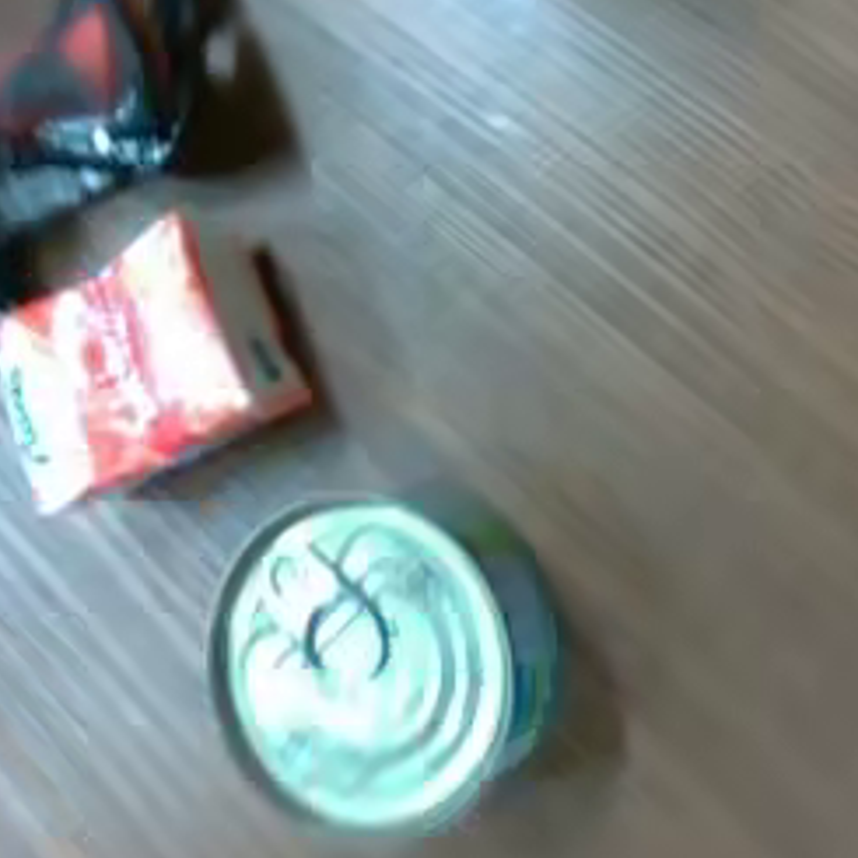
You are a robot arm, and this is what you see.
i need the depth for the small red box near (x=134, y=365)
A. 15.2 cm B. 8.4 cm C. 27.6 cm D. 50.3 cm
C
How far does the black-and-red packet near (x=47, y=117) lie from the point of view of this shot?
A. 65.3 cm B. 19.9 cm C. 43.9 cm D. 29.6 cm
D
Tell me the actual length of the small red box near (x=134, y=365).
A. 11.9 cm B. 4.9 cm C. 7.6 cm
C
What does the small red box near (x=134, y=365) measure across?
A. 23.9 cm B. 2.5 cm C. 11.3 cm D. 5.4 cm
D
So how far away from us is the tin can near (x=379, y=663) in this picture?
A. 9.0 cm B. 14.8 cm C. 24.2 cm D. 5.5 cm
C
